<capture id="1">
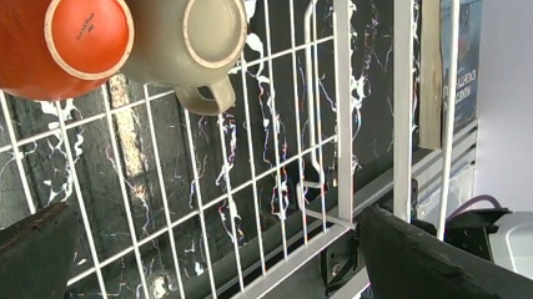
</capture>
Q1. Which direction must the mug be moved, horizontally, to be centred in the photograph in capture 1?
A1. right

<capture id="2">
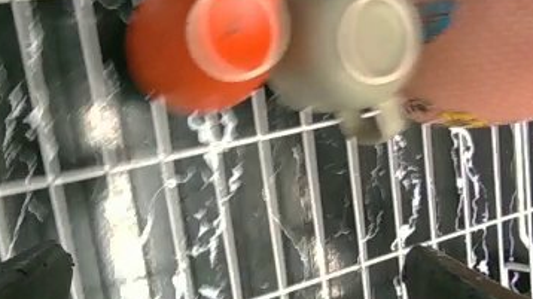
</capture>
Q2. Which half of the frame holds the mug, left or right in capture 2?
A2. right

